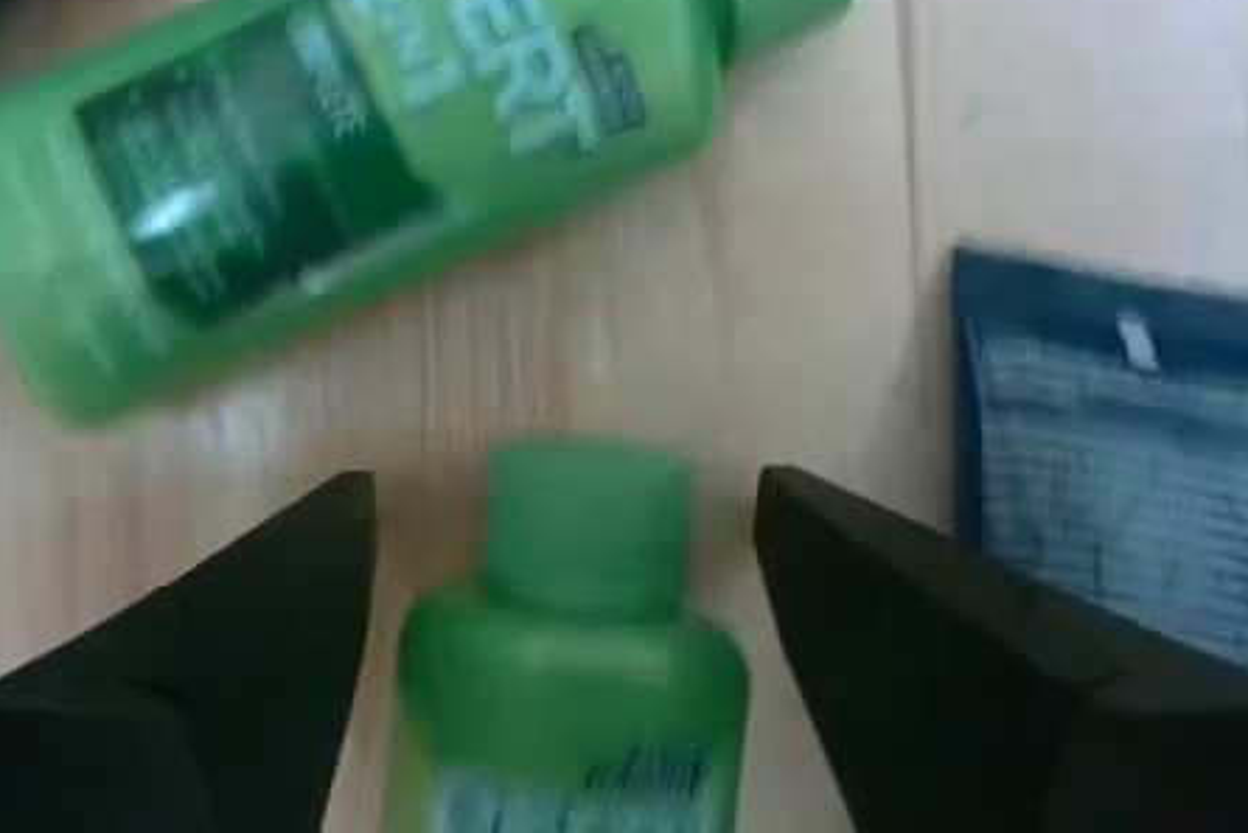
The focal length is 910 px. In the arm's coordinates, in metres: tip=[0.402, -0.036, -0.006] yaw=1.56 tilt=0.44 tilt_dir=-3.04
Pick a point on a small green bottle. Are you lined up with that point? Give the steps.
Small green bottle: at (565, 640)
Where the gripper would land: (577, 495)
Gap right in the picture: about -0.002 m
Gap up in the picture: about -0.011 m
Picture right, in the arm's axes = (cos(yaw), sin(yaw)) = (cos(1.56), sin(1.56)) = (0.011, 1.000)
Picture up, in the arm's axes = (-sin(yaw), cos(yaw)) = (-1.000, 0.011)
Move = gap right * picture right + gap up * picture up = -0.002 * (0.011, 1.000) + (-0.011) * (-1.000, 0.011) = (0.011, -0.002) m
Goal = tip + move = (0.402, -0.036) + (0.011, -0.002) = (0.413, -0.038) m
Distance to move = sqrt(0.011^2 + (-0.002)^2) = 0.011 m
Lined up (within 0.02 m)? 0.011 < 0.02, so yes
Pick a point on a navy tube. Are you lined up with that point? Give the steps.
Navy tube: at (1140, 441)
Where the gripper would land: (577, 495)
Gap right in the picture: about 0.064 m
Gap up in the picture: about 0.007 m
Picture right, in the arm's axes = (cos(yaw), sin(yaw)) = (cos(1.56), sin(1.56)) = (0.011, 1.000)
Picture up, in the arm's axes = (-sin(yaw), cos(yaw)) = (-1.000, 0.011)
Move = gap right * picture right + gap up * picture up = 0.064 * (0.011, 1.000) + 0.007 * (-1.000, 0.011) = (-0.006, 0.064) m
Goal = tip + move = (0.402, -0.036) + (-0.006, 0.064) = (0.396, 0.028) m
Distance to move = sqrt((-0.006)^2 + 0.064^2) = 0.064 m
Lined up (within 0.02 m)? 0.064 >= 0.02, so no
